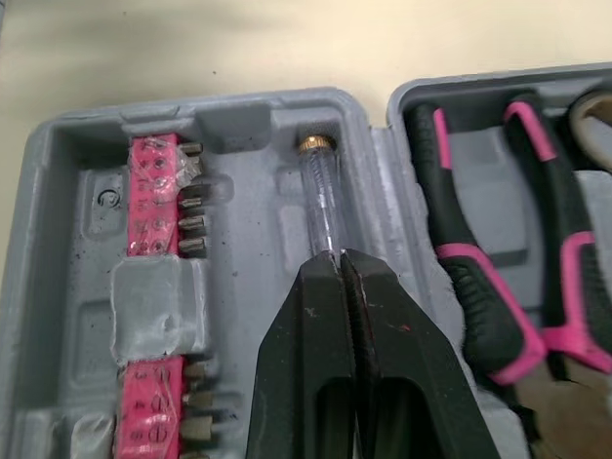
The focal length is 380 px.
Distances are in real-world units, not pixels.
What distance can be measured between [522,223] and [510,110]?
1.78 inches

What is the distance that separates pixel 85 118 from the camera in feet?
0.448

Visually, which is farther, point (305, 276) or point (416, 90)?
point (416, 90)

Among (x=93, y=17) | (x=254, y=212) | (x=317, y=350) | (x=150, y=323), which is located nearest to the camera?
(x=317, y=350)

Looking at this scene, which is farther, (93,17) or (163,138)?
(93,17)

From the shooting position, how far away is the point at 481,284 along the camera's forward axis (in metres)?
0.118

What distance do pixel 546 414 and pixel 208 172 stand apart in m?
0.133

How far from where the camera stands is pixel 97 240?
0.446 ft

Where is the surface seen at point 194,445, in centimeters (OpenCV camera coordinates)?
(-3.2, 6.2, 10.8)

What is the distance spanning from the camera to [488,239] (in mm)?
131

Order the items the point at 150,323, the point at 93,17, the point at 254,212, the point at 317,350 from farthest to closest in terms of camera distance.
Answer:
the point at 93,17
the point at 254,212
the point at 150,323
the point at 317,350

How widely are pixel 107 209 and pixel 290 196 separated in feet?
0.222

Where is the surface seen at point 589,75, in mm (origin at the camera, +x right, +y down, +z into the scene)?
(111, -60, 147)

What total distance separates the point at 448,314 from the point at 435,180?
46 mm

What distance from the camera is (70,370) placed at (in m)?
0.118

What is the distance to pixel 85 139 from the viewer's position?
141 mm

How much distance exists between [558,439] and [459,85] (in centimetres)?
12.0

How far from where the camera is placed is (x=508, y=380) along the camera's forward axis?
4.30 inches

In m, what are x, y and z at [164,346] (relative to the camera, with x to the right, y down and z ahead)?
(-0.042, 0.034, 0.112)

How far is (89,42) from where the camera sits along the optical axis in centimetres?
17.9

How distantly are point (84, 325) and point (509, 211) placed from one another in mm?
151

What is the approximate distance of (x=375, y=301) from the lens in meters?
0.070

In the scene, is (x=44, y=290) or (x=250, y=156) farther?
(x=250, y=156)
